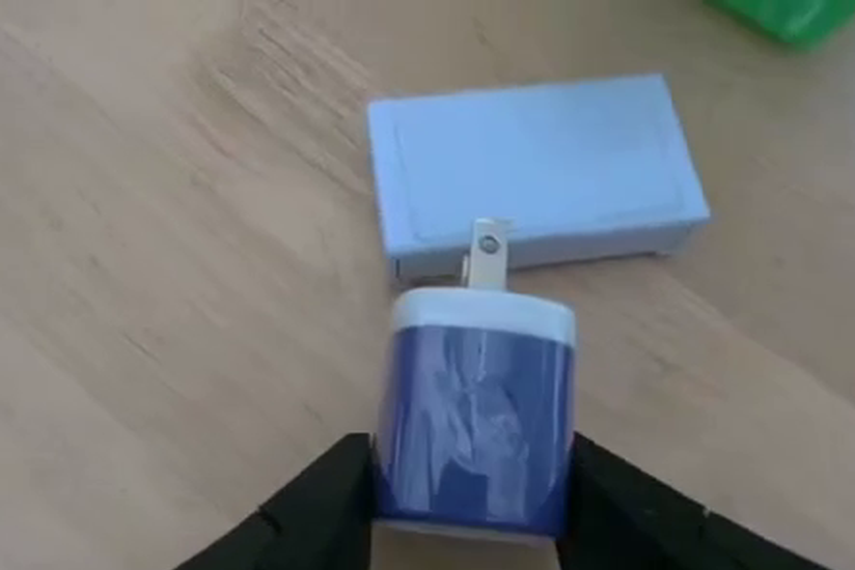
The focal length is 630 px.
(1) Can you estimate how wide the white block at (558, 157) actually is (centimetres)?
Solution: 3.5
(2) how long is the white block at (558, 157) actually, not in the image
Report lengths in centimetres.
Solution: 6.0
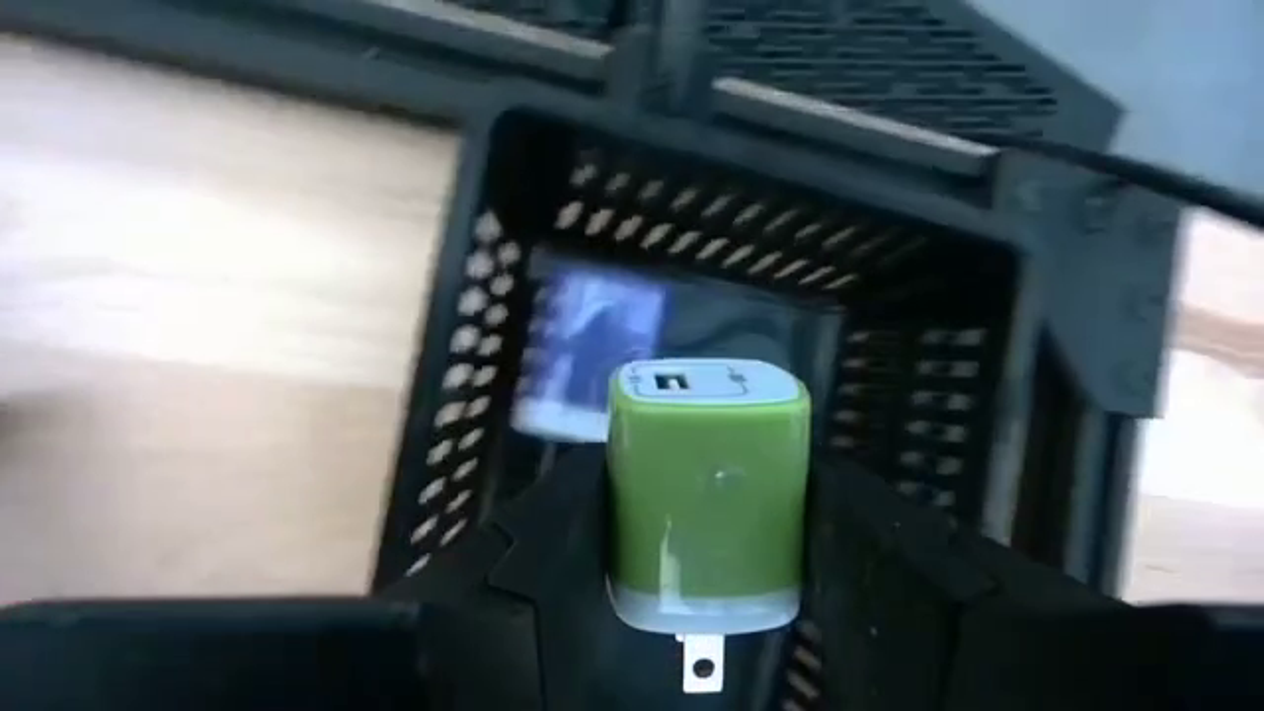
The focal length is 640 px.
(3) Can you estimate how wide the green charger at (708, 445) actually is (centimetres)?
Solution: 2.7
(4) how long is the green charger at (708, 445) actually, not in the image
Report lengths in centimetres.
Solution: 4.1
